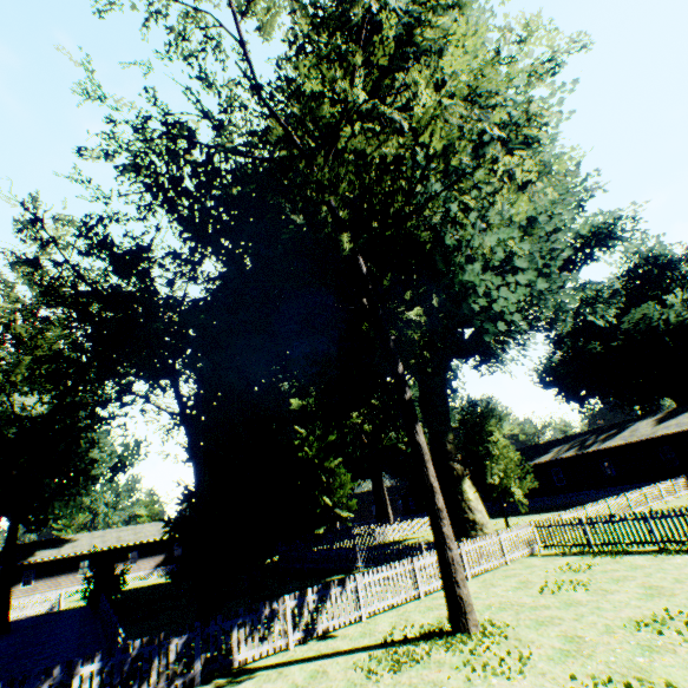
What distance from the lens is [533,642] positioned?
807 centimetres

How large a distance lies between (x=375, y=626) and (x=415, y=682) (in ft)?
14.6

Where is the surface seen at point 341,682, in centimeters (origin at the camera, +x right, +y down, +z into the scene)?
(-4, 712, 810)

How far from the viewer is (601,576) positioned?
1176cm

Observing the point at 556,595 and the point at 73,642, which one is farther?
the point at 73,642

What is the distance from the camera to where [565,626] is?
338 inches

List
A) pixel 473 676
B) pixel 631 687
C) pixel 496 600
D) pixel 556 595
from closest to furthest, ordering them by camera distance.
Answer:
pixel 631 687 < pixel 473 676 < pixel 556 595 < pixel 496 600

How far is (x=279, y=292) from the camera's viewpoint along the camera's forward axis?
18.2m

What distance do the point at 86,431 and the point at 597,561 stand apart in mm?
44106

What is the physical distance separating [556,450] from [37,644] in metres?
42.7

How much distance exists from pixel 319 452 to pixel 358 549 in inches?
1198

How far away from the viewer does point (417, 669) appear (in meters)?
7.96

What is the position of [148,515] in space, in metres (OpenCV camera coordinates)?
(-33.95, 29.66, 67.56)

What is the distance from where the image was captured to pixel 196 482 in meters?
17.7

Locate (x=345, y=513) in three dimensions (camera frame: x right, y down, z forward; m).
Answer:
(0.22, 21.88, 49.22)

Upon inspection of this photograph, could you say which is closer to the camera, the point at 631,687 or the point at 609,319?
the point at 631,687

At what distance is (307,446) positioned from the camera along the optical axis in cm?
5202

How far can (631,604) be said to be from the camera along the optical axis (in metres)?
9.00

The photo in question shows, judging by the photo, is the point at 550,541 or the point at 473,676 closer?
the point at 473,676

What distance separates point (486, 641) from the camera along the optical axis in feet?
28.4

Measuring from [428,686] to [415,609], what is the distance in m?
5.60

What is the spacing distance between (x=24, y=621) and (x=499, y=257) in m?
42.4

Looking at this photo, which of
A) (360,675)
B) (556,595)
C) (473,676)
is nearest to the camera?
(473,676)
